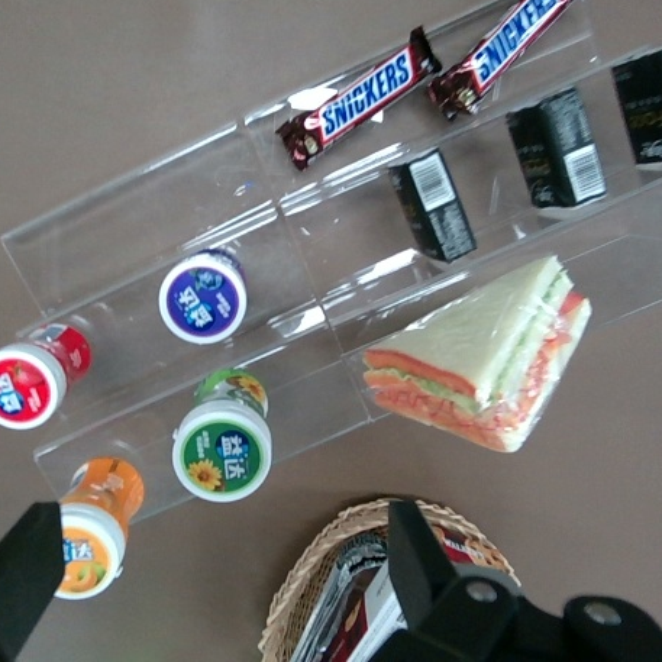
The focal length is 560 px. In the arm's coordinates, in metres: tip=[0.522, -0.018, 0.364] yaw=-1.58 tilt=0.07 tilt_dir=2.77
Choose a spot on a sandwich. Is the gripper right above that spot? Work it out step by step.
Sandwich: pixel (472, 371)
Going straight down, the gripper lands at: (266, 295)
Offset right in the image ~ 0.111 m
Offset up in the image ~ -0.002 m
Image right, in the arm's axes = (cos(yaw), sin(yaw)) = (cos(-1.58), sin(-1.58)) = (-0.009, -1.000)
Image up, in the arm's axes = (-sin(yaw), cos(yaw)) = (1.000, -0.009)
Move = offset right * image right + offset up * image up = 0.111 * (-0.009, -1.000) + (-0.002) * (1.000, -0.009) = (-0.003, -0.111) m
Target = tip + move = (0.522, -0.018) + (-0.003, -0.111) = (0.519, -0.129) m
Length of the move = sqrt((-0.003)**2 + (-0.111)**2) = 0.111 m
Lined up (within 0.02 m)? 0.111 >= 0.02, so no
